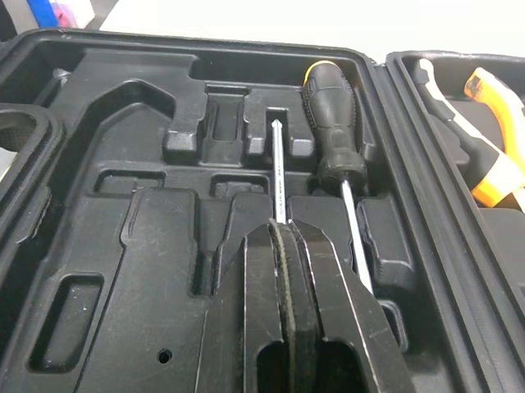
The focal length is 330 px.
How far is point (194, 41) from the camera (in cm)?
17.8
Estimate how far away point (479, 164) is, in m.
0.132
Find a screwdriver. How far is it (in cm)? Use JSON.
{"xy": [329, 98], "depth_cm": 15.3}
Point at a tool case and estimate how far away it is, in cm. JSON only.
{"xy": [139, 286], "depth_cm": 9.7}
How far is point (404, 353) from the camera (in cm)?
9.9
